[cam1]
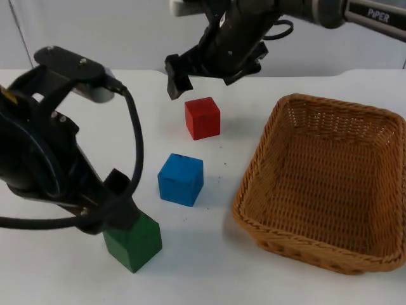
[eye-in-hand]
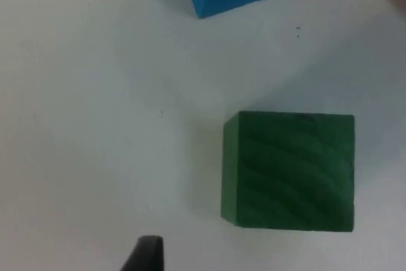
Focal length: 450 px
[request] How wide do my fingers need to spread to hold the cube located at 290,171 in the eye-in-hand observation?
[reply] For the cube located at 290,171 in the eye-in-hand observation, the width is 63 millimetres.
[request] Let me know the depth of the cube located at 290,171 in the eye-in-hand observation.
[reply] The distance from the camera to the cube located at 290,171 in the eye-in-hand observation is 192 millimetres.
